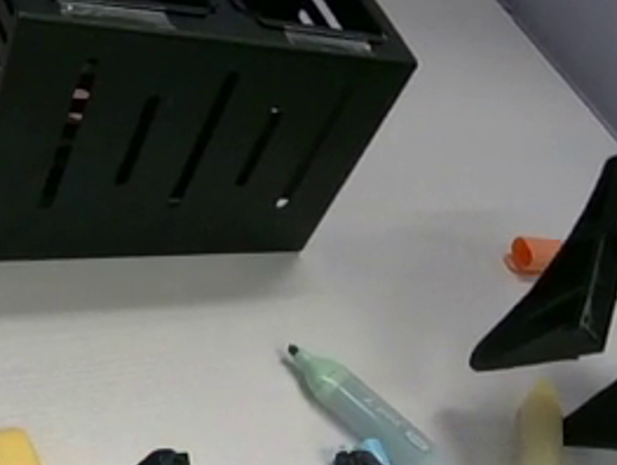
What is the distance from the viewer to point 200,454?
384 millimetres

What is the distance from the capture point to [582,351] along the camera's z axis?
1.325ft

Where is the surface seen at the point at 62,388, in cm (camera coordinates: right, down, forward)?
(-10.3, 6.5, 37.7)

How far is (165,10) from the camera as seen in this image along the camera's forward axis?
36.6cm

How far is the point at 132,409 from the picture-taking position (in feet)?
1.262

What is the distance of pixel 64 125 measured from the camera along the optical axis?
0.378 meters

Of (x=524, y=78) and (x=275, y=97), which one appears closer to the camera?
(x=275, y=97)

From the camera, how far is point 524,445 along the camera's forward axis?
1.564 feet

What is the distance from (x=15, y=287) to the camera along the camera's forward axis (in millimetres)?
404

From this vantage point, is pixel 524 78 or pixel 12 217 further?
pixel 524 78

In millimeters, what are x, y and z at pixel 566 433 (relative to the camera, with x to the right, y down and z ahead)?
(141, 109, 492)

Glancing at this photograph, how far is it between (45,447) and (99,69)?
14.7 centimetres

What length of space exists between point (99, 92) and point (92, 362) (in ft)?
0.374

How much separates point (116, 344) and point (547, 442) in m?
0.232

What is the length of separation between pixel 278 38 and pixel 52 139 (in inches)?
3.95

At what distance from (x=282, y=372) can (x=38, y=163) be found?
14.9cm

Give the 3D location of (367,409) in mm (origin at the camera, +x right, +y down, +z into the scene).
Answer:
(28, 84, 431)

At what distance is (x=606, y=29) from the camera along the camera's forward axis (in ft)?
2.937

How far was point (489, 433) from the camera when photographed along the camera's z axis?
1.557 ft

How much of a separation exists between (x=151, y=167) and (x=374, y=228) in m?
0.186
